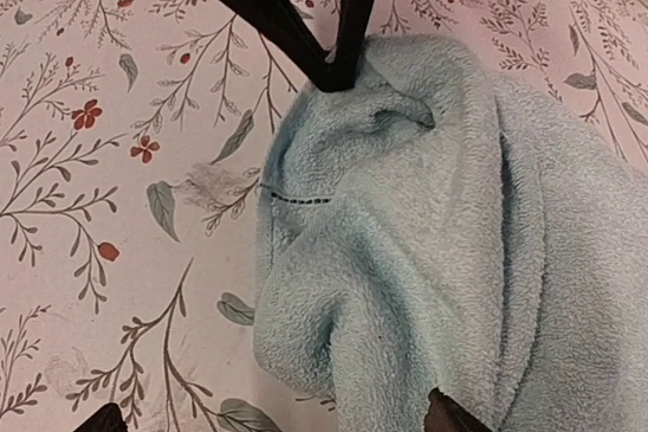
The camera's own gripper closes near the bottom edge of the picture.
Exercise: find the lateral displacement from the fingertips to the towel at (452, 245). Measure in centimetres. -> Right 5.9 centimetres
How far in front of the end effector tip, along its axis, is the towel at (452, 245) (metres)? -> About 0.047 metres
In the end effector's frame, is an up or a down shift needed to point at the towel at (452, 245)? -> Up
